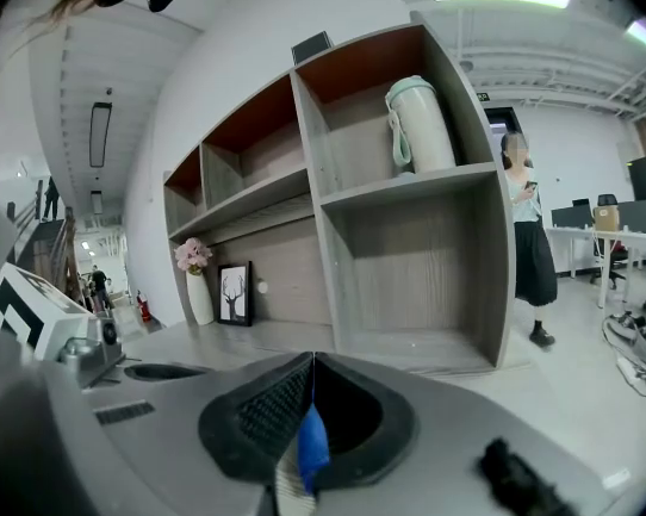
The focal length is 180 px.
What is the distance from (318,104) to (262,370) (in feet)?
1.540

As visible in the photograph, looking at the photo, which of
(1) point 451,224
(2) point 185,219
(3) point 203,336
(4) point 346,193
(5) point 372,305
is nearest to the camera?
(4) point 346,193

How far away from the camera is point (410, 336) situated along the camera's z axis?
0.324 metres

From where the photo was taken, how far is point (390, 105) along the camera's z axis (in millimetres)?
255

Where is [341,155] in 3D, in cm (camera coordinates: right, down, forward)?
(4.2, -22.4, 36.3)

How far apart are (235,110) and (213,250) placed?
487 mm

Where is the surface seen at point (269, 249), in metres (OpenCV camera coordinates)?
(-0.150, -0.024, 0.496)

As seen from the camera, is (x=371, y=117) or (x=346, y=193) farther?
(x=371, y=117)

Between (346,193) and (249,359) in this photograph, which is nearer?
(346,193)

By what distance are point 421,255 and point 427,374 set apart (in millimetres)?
212

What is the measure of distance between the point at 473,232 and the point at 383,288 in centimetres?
20.5

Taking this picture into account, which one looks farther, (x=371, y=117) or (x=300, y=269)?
(x=300, y=269)

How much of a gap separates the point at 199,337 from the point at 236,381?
0.531 meters

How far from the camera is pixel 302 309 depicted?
0.475 metres

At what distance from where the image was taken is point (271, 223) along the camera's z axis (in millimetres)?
458

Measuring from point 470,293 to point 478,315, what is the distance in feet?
0.150

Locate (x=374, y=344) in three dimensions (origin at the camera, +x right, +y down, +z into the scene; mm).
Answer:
(103, 169, 323)

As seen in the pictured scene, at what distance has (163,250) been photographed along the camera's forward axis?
105.3 cm

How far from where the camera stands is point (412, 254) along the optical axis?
1.100ft

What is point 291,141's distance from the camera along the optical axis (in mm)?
415

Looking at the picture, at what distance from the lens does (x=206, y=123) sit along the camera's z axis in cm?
58.6

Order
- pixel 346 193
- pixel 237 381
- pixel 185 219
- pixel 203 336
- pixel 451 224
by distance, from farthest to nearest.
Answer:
pixel 185 219 > pixel 203 336 > pixel 451 224 > pixel 346 193 > pixel 237 381

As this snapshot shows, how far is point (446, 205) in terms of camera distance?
0.294 metres
